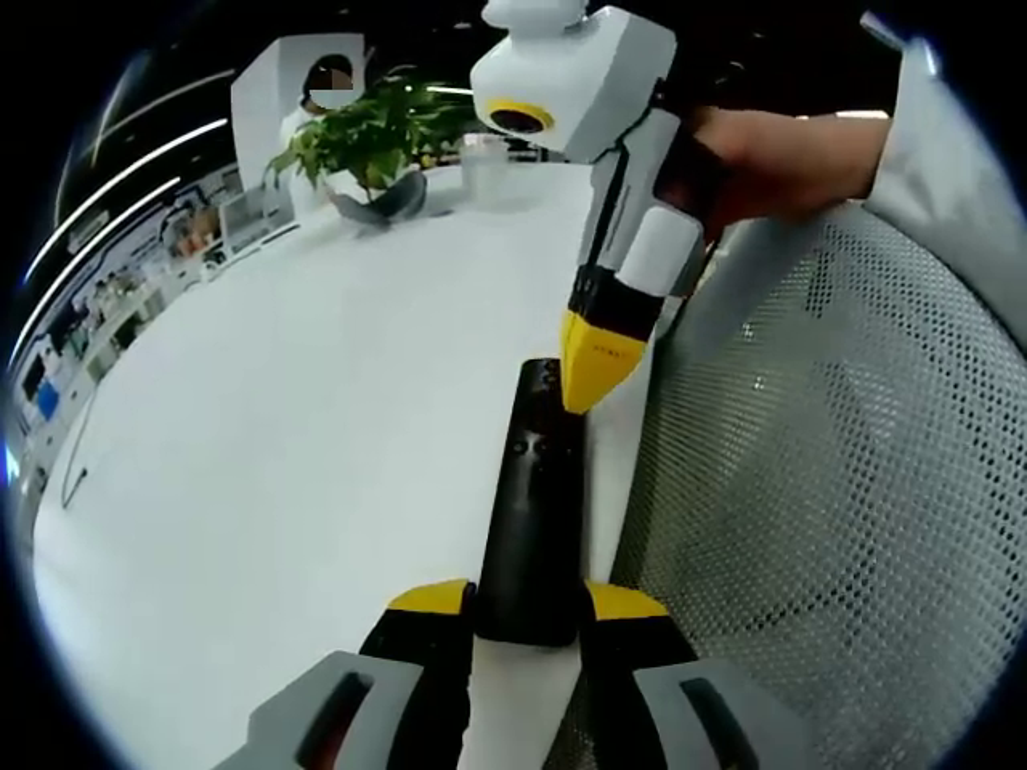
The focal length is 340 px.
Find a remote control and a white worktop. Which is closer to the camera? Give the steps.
Remote control: at (530, 514), depth: about 13.1 cm
White worktop: at (289, 433), depth: about 18.4 cm
Depths: 13.1 < 18.4
Closer: remote control
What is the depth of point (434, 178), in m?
0.90
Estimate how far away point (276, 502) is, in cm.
14.9
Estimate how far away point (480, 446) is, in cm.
17.6
